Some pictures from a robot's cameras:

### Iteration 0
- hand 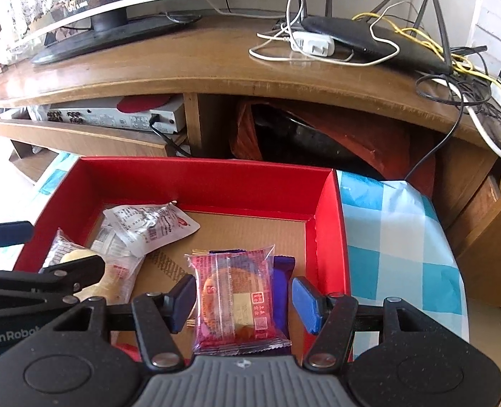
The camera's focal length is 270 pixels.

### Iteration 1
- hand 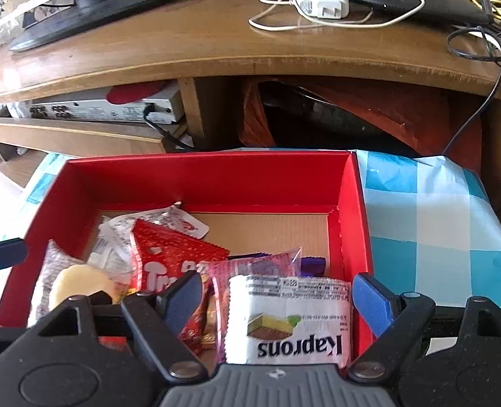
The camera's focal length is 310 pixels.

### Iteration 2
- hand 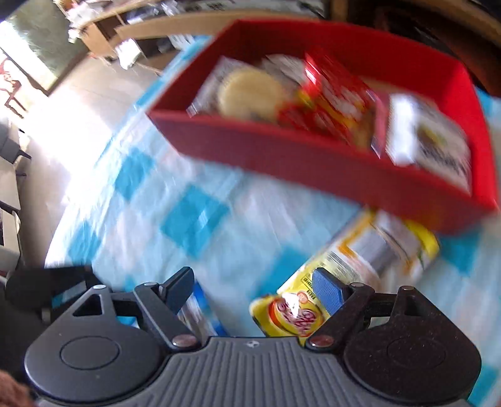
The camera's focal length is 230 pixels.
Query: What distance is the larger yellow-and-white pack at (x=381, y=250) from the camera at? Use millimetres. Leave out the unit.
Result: 152
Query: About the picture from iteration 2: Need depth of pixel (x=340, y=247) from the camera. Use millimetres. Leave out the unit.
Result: 160
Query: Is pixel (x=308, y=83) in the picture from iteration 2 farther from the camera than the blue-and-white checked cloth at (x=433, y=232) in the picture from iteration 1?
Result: No.
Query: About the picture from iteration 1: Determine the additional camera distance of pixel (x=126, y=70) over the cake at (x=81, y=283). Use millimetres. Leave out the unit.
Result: 60
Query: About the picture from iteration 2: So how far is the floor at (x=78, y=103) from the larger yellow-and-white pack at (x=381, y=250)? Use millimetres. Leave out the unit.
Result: 1641
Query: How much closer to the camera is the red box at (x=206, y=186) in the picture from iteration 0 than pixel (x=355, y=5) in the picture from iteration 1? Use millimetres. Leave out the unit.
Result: 41
